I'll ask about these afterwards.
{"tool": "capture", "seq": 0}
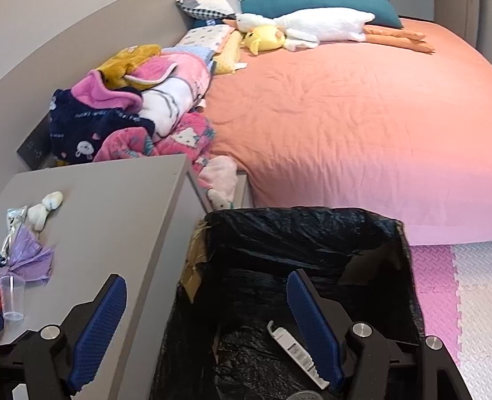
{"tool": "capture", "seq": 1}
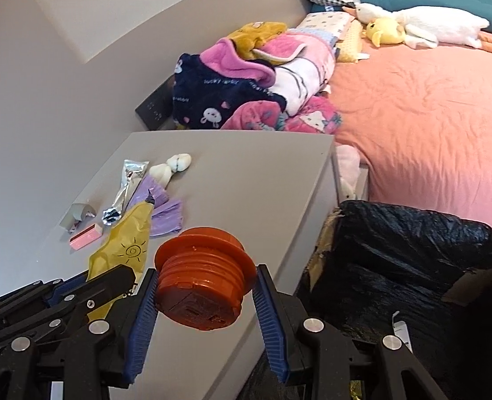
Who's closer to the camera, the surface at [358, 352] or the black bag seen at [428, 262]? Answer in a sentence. For the surface at [358, 352] versus the black bag seen at [428, 262], closer to the camera is the surface at [358, 352].
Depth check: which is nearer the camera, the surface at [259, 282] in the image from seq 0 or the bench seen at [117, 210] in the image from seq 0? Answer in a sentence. In the comparison between the surface at [259, 282] in the image from seq 0 and the bench seen at [117, 210] in the image from seq 0, the closer to the camera is the bench seen at [117, 210] in the image from seq 0.
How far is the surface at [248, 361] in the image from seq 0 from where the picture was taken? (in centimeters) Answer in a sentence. Along the camera's viewing axis, the surface at [248, 361] in the image from seq 0 is 45.1 centimetres out.
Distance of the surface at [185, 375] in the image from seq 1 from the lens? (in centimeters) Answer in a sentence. The range from the camera to the surface at [185, 375] in the image from seq 1 is 22.3 centimetres.
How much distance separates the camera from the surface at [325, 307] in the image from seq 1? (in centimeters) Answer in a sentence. The surface at [325, 307] in the image from seq 1 lies at roughly 46.1 centimetres from the camera.
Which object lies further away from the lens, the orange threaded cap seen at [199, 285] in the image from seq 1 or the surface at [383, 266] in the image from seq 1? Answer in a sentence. Of the orange threaded cap seen at [199, 285] in the image from seq 1 and the surface at [383, 266] in the image from seq 1, the one sitting further away is the surface at [383, 266] in the image from seq 1.
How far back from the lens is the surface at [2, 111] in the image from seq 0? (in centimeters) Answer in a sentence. The depth at the surface at [2, 111] in the image from seq 0 is 43.2 centimetres.
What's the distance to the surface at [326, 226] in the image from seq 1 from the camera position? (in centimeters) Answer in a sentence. The surface at [326, 226] in the image from seq 1 has a depth from the camera of 38.8 centimetres.
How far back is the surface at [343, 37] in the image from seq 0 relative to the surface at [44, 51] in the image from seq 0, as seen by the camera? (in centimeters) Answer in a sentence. The surface at [343, 37] in the image from seq 0 is more remote from the camera than the surface at [44, 51] in the image from seq 0 by 64.0 centimetres.
